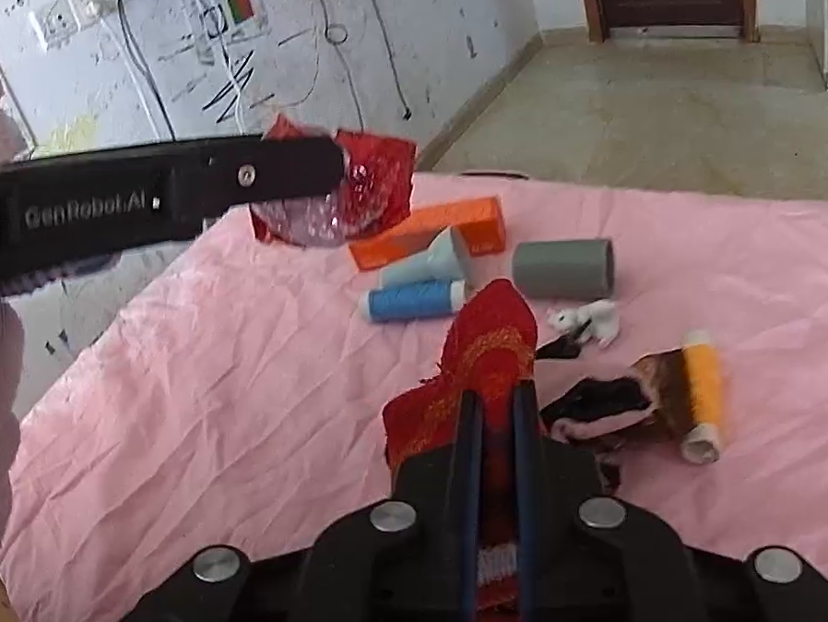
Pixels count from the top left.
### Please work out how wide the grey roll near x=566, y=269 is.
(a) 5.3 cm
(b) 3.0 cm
b

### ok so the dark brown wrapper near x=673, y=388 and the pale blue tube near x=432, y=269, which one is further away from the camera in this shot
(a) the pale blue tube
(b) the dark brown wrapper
a

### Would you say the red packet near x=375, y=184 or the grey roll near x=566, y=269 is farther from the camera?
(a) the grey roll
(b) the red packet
a

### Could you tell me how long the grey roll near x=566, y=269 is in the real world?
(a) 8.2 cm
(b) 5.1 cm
b

